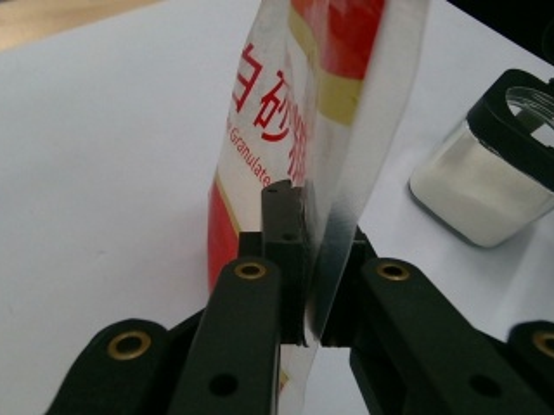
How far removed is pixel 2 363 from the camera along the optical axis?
15.0cm

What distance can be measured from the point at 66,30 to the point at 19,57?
6.7 cm

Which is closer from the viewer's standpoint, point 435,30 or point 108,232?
point 108,232

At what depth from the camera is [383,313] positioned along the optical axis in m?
0.066

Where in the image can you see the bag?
(300, 104)

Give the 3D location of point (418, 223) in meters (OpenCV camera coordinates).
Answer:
(0.095, 0.011, 0.259)

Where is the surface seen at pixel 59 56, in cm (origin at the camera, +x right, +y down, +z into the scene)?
(-15.0, -10.5, 25.2)

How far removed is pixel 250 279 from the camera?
0.072 meters

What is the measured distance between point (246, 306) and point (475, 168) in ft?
0.666

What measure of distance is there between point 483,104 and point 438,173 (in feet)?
0.162

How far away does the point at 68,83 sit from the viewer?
0.787ft

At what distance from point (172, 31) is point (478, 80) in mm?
303

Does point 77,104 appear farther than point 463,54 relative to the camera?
No

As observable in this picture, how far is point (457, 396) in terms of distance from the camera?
0.159ft

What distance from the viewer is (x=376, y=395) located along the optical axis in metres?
0.071

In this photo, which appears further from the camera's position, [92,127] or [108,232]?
[92,127]

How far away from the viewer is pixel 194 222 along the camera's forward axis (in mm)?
211

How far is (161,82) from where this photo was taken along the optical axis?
265 millimetres
